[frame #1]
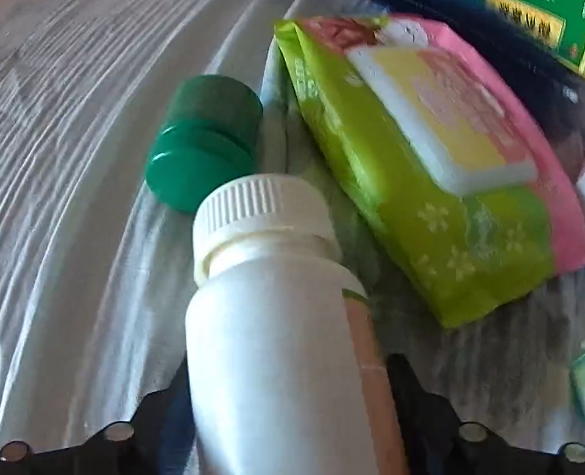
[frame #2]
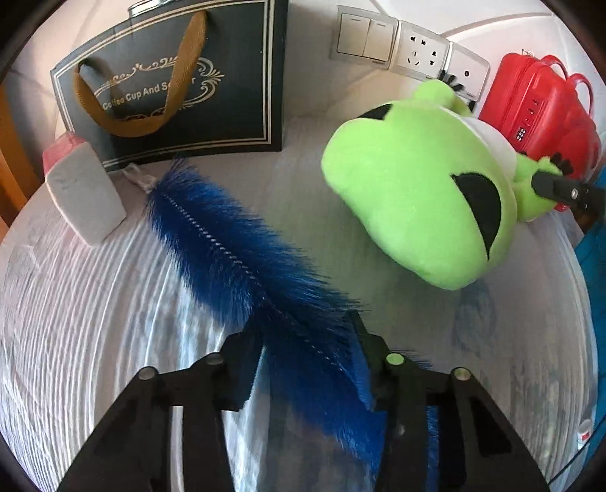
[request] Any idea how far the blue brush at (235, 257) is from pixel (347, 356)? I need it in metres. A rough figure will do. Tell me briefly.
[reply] Estimated: 0.08 metres.
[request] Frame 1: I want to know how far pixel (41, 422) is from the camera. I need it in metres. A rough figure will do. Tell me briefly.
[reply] Estimated at 0.11 metres.
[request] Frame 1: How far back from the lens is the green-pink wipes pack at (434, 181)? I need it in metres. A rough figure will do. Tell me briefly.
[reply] 0.13 metres, roughly.
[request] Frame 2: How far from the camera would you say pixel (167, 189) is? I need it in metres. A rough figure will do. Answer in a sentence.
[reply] The camera is 0.16 metres from pixel (167, 189).
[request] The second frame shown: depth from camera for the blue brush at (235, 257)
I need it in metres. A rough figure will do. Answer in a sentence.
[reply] The blue brush at (235, 257) sits about 0.13 metres away.
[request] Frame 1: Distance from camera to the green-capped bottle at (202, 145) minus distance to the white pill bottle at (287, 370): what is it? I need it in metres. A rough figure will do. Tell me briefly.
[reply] Roughly 0.05 metres farther from the camera.
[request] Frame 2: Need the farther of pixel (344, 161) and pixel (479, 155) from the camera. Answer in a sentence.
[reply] Pixel (344, 161) is further away.
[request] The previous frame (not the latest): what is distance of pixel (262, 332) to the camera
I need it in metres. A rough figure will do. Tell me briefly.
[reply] 0.08 metres, roughly.
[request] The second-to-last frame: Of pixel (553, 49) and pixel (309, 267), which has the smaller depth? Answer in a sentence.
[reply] That's pixel (309, 267).
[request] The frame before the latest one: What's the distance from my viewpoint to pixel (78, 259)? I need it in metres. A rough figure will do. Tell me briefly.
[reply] Looks like 0.14 metres.
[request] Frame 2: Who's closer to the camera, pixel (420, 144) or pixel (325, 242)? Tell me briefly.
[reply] pixel (420, 144)
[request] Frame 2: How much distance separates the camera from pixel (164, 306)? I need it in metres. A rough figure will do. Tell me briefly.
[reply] 0.13 metres.
